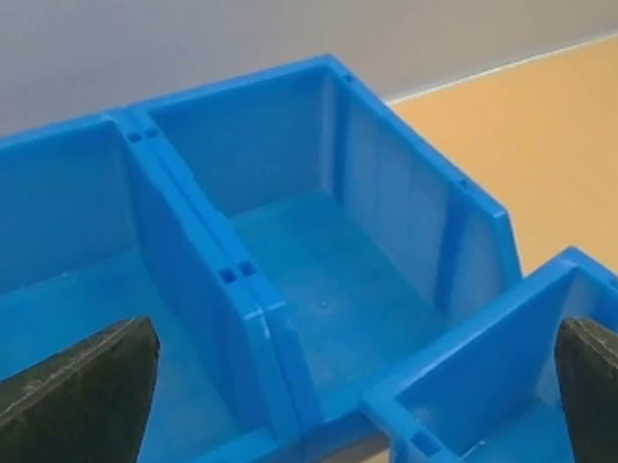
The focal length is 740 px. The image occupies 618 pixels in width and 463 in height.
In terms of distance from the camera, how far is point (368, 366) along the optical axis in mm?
461

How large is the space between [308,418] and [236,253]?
91mm

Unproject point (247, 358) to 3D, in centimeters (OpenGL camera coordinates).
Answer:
(-2.9, -6.2, -36.5)

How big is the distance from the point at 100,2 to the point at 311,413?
32.2 centimetres

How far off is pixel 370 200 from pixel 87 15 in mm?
230

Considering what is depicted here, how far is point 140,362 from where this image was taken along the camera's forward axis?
0.469ft

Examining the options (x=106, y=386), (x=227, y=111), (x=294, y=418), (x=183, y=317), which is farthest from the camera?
(x=227, y=111)

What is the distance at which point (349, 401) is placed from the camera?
380 millimetres

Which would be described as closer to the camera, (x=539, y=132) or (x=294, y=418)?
(x=294, y=418)

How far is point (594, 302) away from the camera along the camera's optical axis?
370 mm

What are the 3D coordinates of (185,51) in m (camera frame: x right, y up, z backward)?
(-0.092, 0.136, -0.574)

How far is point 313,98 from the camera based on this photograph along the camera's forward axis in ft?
1.752

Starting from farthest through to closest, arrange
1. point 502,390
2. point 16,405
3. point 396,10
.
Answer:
point 396,10 → point 502,390 → point 16,405

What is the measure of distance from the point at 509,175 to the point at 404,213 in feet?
0.545

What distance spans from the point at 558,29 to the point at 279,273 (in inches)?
17.78

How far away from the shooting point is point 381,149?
0.492 m

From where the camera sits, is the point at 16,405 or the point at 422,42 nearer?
the point at 16,405

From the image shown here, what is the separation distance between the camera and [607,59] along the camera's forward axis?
770 mm

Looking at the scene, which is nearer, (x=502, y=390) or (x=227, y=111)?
(x=502, y=390)

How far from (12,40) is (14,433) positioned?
1.520 feet

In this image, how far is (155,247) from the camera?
19.09 inches

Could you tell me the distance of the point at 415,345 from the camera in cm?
47.4

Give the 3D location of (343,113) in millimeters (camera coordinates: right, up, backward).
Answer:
(26, 83, -524)
